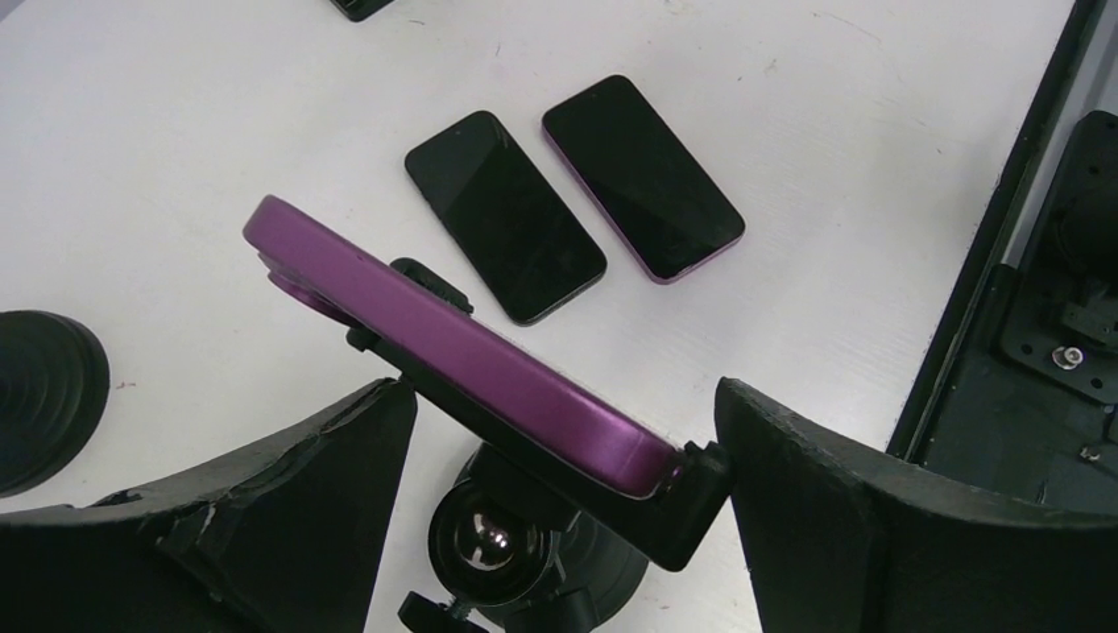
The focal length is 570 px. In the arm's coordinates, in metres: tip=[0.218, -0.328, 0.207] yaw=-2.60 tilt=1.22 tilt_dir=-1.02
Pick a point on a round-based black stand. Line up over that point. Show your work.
Round-based black stand: pixel (52, 355)
Spot straight below the gripper: (572, 467)
Offset right in the image ≈ -0.314 m
Offset up in the image ≈ 0.062 m
Image right, in the arm's axes = (cos(yaw), sin(yaw)) = (cos(-2.60), sin(-2.60)) = (-0.857, -0.516)
Image up, in the arm's axes = (-sin(yaw), cos(yaw)) = (0.516, -0.857)
Move = offset right × image right + offset up × image up = -0.314 × (-0.857, -0.516) + 0.062 × (0.516, -0.857) = (0.301, 0.109) m
New position = tip + move = (0.218, -0.328) + (0.301, 0.109) = (0.519, -0.219) m
Length of the move = √(0.301² + 0.109²) = 0.320 m
Already lined up (within 0.02 m)? 0.320 ≥ 0.02, so no
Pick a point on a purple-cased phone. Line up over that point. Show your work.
Purple-cased phone: pixel (313, 267)
Spot straight below the gripper: (572, 467)
Offset right in the image ≈ -0.036 m
Offset up in the image ≈ 0.004 m
Image right, in the arm's axes = (cos(yaw), sin(yaw)) = (cos(-2.60), sin(-2.60)) = (-0.857, -0.516)
Image up, in the arm's axes = (-sin(yaw), cos(yaw)) = (0.516, -0.857)
Move = offset right × image right + offset up × image up = -0.036 × (-0.857, -0.516) + 0.004 × (0.516, -0.857) = (0.033, 0.015) m
New position = tip + move = (0.218, -0.328) + (0.033, 0.015) = (0.251, -0.313) m
Length of the move = √(0.033² + 0.015²) = 0.036 m
Already lined up (within 0.02 m)? 0.036 ≥ 0.02, so no
